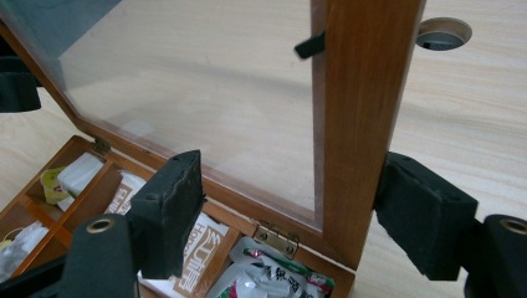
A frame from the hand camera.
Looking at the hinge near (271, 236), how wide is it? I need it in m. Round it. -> Somewhere near 0.01 metres.
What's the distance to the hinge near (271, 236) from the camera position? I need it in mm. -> Its depth is about 146 millimetres.
